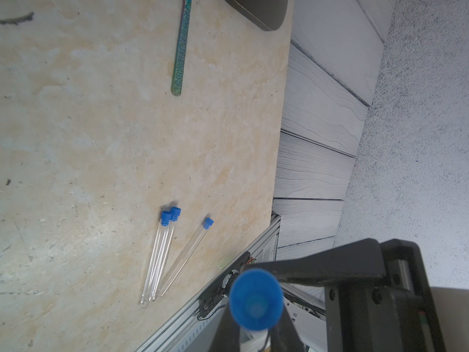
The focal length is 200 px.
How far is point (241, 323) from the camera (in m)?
0.070
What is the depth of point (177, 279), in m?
0.406
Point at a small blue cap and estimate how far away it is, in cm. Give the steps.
Position in the image: (257, 316)
Edges: (229, 301), (282, 297)
Span in pixels = sqrt((282 - 229)^2 + (301 - 297)^2) = 53 px
True span: about 1.9 cm
Depth = focal length * true span / span in pixels = 200 * 1.9 / 53 = 7.2 cm
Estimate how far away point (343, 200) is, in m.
0.646
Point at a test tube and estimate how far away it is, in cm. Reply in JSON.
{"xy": [190, 248], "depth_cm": 41.3}
